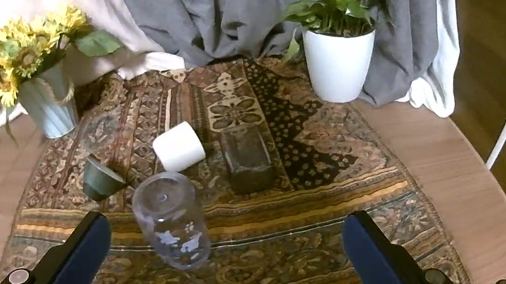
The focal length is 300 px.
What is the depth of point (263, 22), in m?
0.568
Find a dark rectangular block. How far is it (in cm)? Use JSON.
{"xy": [247, 158], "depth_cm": 40.8}
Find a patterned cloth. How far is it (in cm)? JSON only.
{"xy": [270, 282], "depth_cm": 31.3}
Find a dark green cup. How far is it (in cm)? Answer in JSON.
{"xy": [101, 179], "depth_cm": 41.5}
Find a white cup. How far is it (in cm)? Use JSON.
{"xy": [179, 152], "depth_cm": 44.5}
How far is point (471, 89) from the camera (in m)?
0.404
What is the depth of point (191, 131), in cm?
44.8
